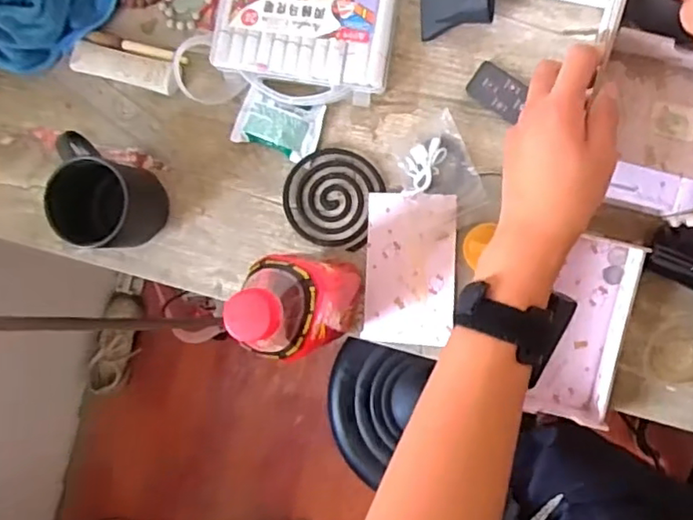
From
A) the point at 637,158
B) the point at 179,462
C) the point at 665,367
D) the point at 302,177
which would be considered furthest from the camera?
the point at 179,462

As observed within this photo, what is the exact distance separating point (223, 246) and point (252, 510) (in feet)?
3.226

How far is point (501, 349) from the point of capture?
35.9 cm

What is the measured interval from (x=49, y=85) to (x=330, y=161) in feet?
1.153

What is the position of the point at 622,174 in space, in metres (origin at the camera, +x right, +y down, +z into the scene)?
(0.258, -0.080, 0.537)

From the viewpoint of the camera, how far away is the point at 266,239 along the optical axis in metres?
0.700

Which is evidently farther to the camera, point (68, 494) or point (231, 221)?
point (68, 494)

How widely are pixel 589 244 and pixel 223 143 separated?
41.2 centimetres

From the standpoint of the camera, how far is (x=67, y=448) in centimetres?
161.3

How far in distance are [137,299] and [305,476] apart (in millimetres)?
591

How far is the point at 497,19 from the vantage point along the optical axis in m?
0.620

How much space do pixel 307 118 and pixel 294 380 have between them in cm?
94.7

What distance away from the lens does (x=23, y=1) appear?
0.673 meters

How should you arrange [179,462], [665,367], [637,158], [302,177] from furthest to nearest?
[179,462] → [302,177] → [665,367] → [637,158]

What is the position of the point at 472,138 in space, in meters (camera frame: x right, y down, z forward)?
(0.135, -0.129, 0.629)

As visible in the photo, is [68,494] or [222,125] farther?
[68,494]

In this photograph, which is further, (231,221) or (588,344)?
(231,221)

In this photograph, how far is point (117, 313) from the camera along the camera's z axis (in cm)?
150.3

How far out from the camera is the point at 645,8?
0.398 metres

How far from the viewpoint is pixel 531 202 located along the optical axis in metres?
0.367

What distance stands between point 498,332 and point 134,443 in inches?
52.86

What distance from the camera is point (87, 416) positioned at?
5.143 ft

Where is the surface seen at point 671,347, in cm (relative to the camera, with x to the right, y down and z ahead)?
(33.1, 8.8, 58.4)
